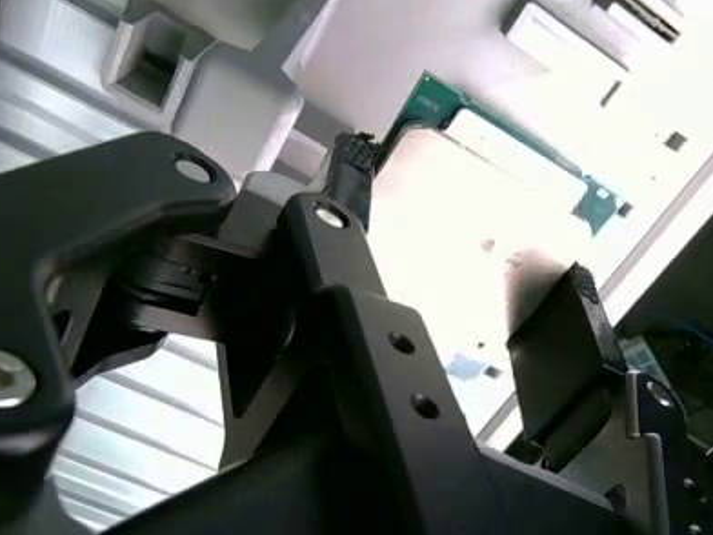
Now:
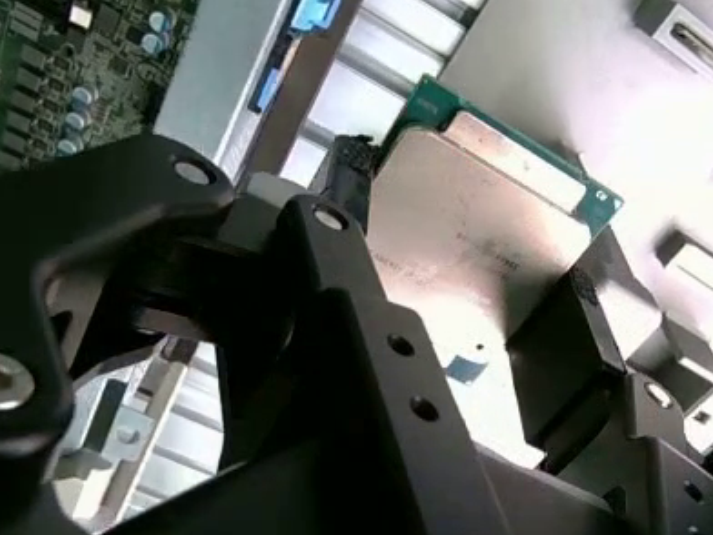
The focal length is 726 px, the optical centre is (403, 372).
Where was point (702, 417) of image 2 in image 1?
hidden
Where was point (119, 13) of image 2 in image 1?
out of view
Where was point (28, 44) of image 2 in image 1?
out of view
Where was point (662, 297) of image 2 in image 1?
hidden
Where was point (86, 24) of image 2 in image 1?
out of view
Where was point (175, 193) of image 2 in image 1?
on the gripper
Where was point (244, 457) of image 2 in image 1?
on the gripper
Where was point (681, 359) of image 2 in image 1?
hidden
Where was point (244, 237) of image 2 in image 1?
on the gripper
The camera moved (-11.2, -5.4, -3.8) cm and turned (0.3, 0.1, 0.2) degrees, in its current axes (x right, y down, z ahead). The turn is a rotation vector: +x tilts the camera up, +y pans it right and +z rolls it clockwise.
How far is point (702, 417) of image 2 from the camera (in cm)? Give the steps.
Same point in image 1: hidden, so can't triangulate
Depth: about 44.4 cm
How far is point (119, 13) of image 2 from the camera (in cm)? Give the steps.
Same point in image 1: out of view, so can't triangulate
Depth: about 29.4 cm
